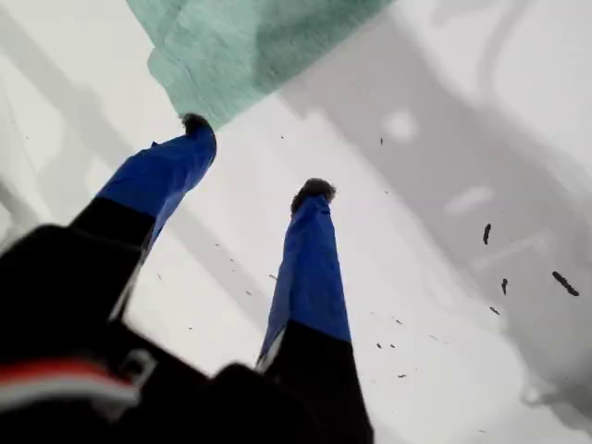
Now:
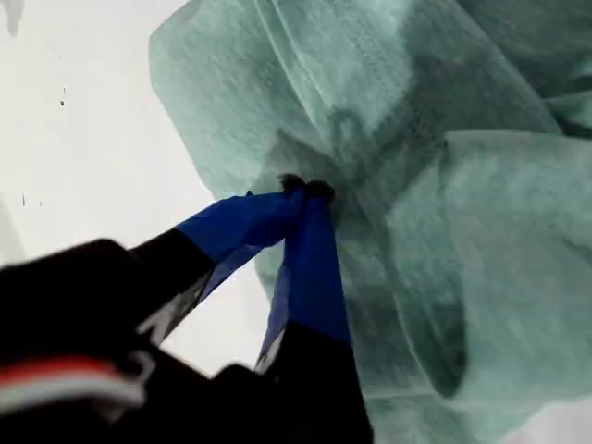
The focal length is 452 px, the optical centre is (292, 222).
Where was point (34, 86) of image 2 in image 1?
out of view
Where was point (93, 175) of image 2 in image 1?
out of view
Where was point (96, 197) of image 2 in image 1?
out of view
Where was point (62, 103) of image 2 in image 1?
out of view
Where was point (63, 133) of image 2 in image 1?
out of view
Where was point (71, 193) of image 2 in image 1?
out of view
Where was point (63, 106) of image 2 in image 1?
out of view
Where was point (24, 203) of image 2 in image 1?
out of view
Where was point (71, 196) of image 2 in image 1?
out of view
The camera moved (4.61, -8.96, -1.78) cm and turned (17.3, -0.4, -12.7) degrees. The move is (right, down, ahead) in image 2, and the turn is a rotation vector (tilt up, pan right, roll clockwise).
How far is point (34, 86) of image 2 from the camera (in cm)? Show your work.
Same point in image 1: out of view, so can't triangulate
Depth ≈ 27.4 cm
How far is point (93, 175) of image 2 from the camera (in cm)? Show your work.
Same point in image 1: out of view, so can't triangulate
Depth ≈ 26.1 cm
